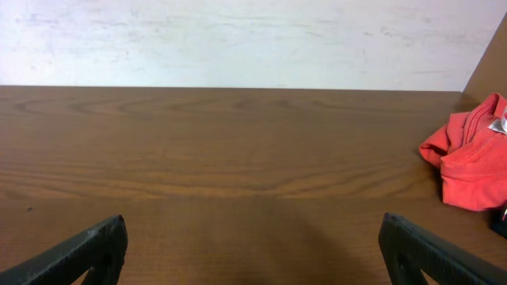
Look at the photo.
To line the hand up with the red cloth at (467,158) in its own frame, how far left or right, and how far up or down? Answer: Right 26.6 cm; down 7.9 cm
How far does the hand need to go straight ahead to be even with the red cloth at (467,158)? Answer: Roughly 20.7 cm
